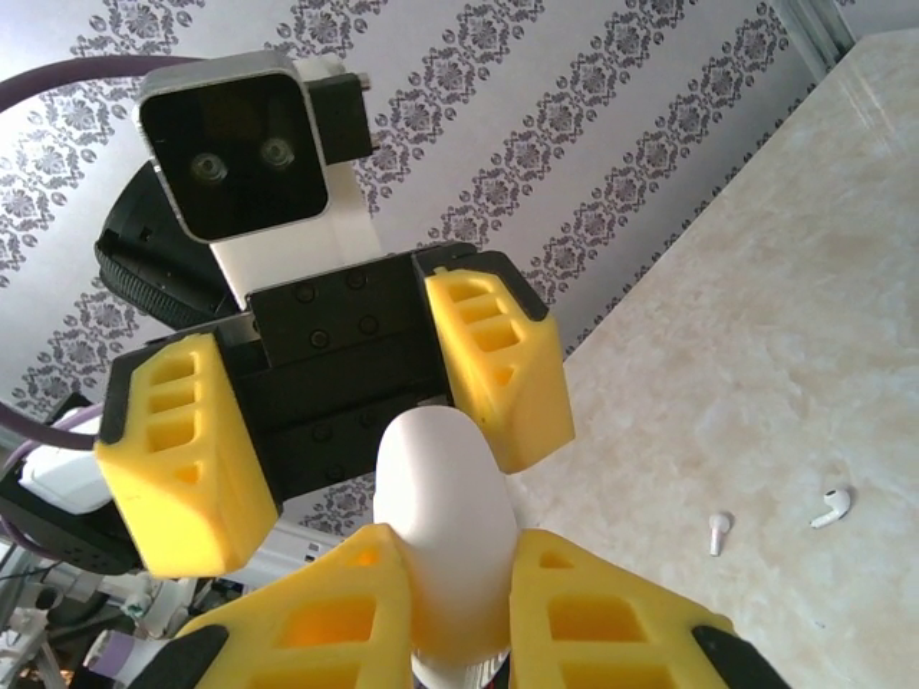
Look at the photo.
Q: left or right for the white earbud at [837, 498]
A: Right.
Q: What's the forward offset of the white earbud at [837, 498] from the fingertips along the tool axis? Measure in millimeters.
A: Around 234 millimeters.
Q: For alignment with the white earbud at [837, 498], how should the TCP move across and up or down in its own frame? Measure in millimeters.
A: Right: 263 millimeters; down: 189 millimeters.
